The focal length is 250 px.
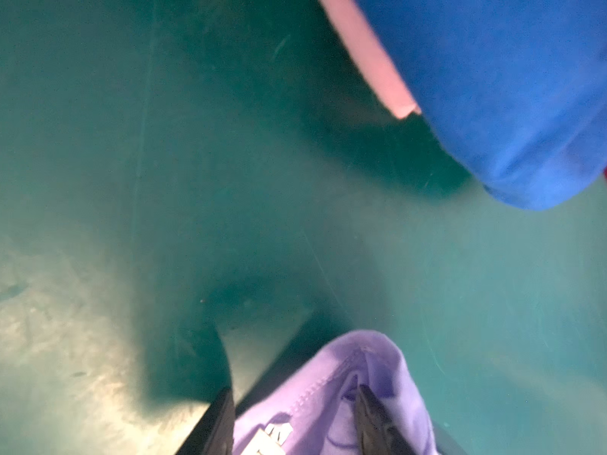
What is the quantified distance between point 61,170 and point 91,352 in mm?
51

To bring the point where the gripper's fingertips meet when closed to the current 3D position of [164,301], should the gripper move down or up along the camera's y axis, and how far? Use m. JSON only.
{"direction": "up", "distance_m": 0.034}

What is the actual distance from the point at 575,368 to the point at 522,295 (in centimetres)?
10.7

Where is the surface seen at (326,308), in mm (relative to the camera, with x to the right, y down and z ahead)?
(9, 32, 105)

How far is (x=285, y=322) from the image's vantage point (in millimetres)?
99

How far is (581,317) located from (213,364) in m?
0.251

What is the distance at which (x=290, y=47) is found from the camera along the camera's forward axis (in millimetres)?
85

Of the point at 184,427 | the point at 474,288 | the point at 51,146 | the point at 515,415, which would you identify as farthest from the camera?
the point at 515,415

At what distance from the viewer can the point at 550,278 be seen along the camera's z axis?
0.532ft

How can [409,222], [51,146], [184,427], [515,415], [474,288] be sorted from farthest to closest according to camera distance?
[515,415] → [474,288] → [409,222] → [184,427] → [51,146]

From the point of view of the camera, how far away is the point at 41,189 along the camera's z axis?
6.7 cm

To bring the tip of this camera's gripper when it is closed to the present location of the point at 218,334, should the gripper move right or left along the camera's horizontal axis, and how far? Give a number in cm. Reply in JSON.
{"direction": "left", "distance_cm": 2.7}

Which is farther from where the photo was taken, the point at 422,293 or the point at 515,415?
the point at 515,415

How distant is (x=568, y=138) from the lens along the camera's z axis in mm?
70

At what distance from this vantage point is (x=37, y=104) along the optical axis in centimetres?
6.4

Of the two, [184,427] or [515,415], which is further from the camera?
[515,415]

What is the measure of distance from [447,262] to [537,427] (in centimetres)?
17.4

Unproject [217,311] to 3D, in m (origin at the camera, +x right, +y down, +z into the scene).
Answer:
(-0.031, 0.028, 0.088)

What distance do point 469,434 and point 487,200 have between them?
0.138 metres

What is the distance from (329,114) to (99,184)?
0.245 ft

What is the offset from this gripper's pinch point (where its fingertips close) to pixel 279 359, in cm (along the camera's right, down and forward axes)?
(-0.6, -0.7, 0.9)

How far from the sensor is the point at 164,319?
0.269ft

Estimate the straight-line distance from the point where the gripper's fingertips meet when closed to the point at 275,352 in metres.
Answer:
0.015

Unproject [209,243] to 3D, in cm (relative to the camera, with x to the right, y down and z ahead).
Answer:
(-3.2, 0.5, 8.4)

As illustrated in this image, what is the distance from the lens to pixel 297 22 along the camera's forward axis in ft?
0.277

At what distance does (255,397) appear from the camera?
0.322 feet
